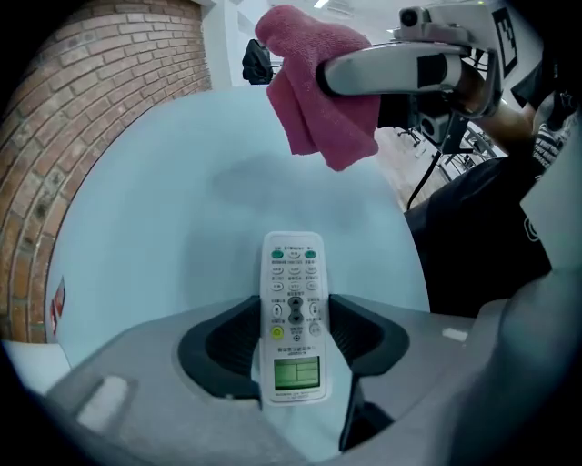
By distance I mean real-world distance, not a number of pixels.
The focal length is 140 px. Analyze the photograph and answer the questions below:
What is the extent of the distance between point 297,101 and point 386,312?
185 mm

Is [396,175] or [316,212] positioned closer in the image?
[316,212]

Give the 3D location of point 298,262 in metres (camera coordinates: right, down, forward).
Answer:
(0.004, 0.024, 0.095)

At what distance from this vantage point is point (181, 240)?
11.2 centimetres

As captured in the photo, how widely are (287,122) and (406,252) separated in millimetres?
173

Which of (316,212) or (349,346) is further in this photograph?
(316,212)

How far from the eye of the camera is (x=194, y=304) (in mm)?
91

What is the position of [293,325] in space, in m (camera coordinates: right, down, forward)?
(0.000, 0.063, 0.079)

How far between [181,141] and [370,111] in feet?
0.969

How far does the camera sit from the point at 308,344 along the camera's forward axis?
0.074 meters

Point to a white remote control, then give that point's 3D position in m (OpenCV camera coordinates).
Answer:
(294, 313), at (0.000, 0.056, 0.082)

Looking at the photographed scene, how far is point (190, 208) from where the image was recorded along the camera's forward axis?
0.128 metres

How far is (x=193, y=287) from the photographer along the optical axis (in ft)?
0.317

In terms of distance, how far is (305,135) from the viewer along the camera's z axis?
0.087 meters

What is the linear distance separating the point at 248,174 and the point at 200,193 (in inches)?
2.40

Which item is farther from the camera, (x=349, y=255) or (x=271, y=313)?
(x=349, y=255)

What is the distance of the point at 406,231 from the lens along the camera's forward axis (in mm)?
142

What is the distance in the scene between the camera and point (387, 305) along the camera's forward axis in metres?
0.102

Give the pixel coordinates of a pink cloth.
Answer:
(318, 92)
